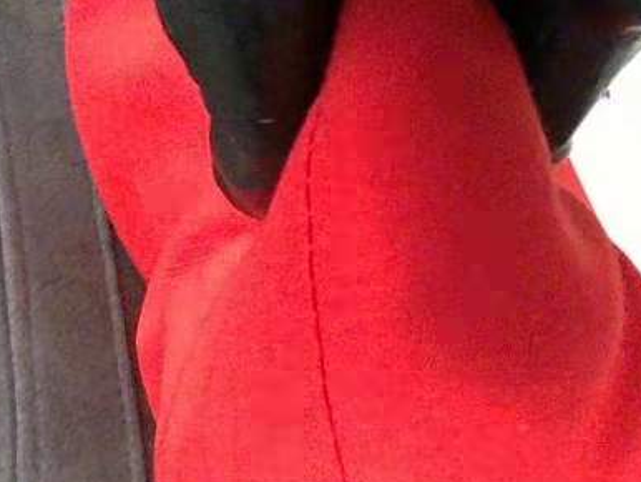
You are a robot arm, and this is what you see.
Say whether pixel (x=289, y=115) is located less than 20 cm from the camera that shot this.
Yep.
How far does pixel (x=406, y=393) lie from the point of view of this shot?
6 cm.
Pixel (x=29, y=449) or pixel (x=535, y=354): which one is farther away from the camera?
Pixel (x=29, y=449).
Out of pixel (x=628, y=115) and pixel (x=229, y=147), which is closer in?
Pixel (x=229, y=147).
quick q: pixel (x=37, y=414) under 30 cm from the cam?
Yep.
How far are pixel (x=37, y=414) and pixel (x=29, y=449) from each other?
1 cm.
